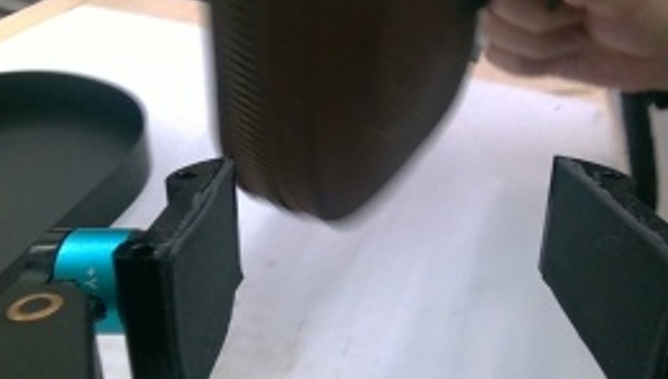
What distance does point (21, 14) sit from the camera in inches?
22.51

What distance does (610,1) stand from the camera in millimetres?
246

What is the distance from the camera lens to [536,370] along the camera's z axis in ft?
0.806

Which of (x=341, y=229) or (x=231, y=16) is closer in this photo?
(x=231, y=16)

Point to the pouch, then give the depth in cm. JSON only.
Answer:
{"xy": [339, 52], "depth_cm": 13.5}

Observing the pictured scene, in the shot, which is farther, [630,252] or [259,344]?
[259,344]

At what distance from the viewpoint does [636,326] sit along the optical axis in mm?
80

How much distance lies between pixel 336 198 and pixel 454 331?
0.136m

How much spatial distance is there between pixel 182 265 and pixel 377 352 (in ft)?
0.603

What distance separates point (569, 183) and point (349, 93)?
62 mm

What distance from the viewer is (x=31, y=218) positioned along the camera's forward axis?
300mm

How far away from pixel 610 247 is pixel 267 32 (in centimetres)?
8.2

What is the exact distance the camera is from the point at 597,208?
3.58 inches

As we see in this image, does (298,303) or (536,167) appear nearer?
(298,303)

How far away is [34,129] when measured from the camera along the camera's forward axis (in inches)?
14.61

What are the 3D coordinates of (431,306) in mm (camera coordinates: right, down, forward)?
(48, 57, 272)

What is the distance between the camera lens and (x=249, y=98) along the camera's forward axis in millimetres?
132

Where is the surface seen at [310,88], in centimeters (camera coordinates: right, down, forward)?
(-0.5, -2.4, 13.1)
